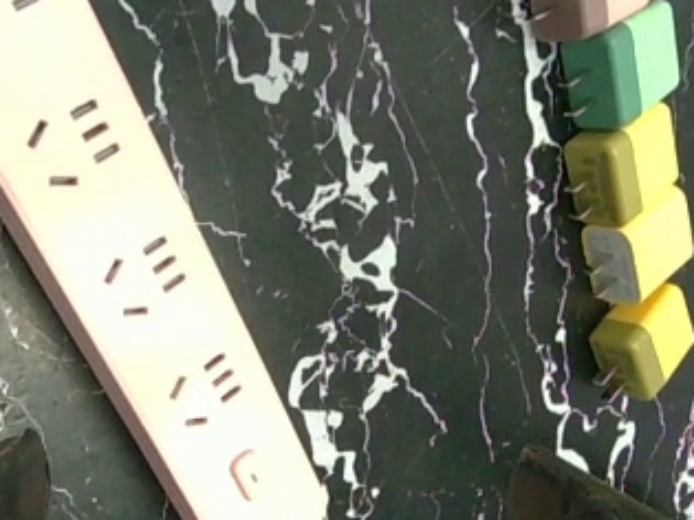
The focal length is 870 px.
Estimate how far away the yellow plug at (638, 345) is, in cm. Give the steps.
True size ≈ 5.7 cm
Endpoints: (608, 386), (680, 289)
Apparent size = √((680 - 608)² + (386 - 289)²) = 121 px
Depth = focal length · true size / apparent size = 870 · 5.7 / 121 = 41.0 cm
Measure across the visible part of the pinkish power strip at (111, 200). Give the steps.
True size ≈ 4.6 cm
Endpoints: (23, 251), (168, 168)
Apparent size = √((168 - 23)² + (251 - 168)²) = 167 px
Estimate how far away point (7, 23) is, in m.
0.208
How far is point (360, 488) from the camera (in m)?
0.354
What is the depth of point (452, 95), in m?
0.333
